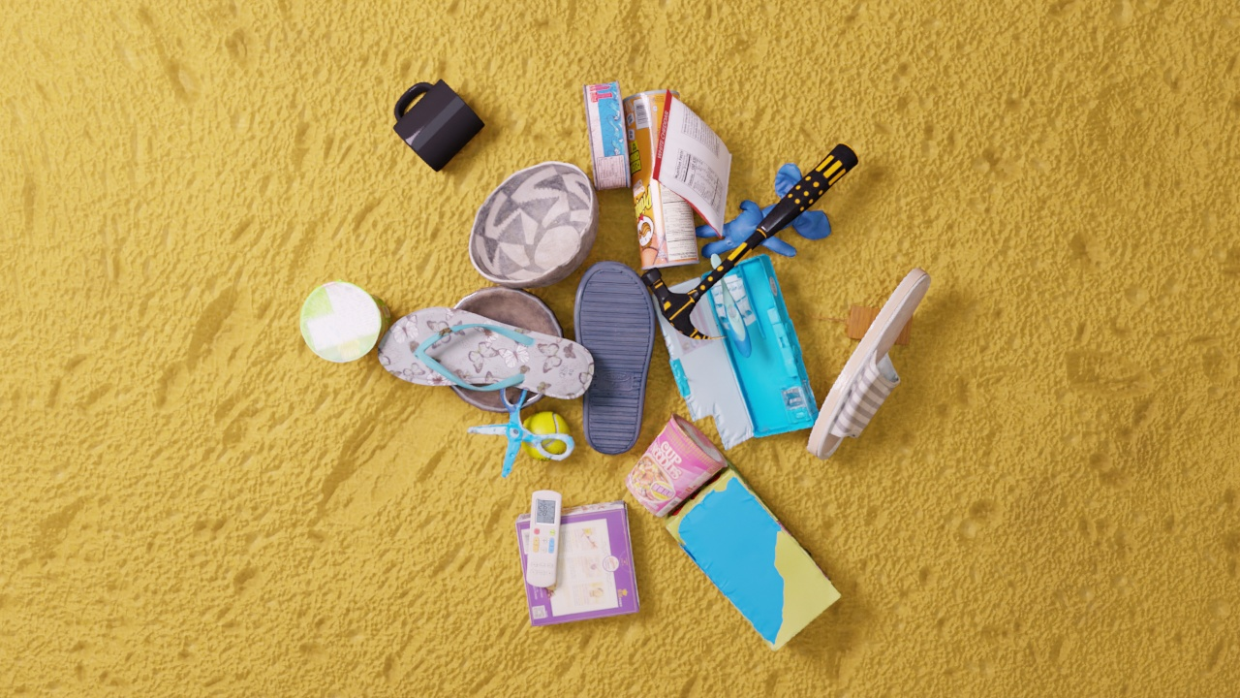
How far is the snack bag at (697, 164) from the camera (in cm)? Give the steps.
Opposite edges: (666, 93), (719, 235)
True size across the line of sight ≈ 18.7 cm
Size in the image = √((719 − 666)² + (235 − 93)²) = 152 px
Focal length ≈ 890 px
Depth = focal length × true size ÷ size in the image = 890 × 18.7 ÷ 152 = 109.5 cm
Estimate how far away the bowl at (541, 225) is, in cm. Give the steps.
Opposite edges: (471, 227), (597, 227)
True size across the line of sight ≈ 15.9 cm
Size in the image = 597 − 471 = 126 px
Depth = focal length × true size ÷ size in the image = 890 × 15.9 ÷ 126 = 112.3 cm
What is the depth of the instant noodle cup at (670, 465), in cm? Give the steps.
Opposite edges: (638, 502), (705, 435)
True size across the line of sight ≈ 12.3 cm
Size in the image = √((705 − 638)² + (502 − 435)²) = 95 px
Depth = focal length × true size ÷ size in the image = 890 × 12.3 ÷ 95 = 115.2 cm
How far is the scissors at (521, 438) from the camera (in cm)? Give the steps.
Opposite edges: (501, 388), (568, 457)
True size across the line of sight ≈ 12.0 cm
Size in the image = √((568 − 501)² + (457 − 388)²) = 96 px
Depth = focal length × true size ÷ size in the image = 890 × 12.0 ÷ 96 = 111.2 cm
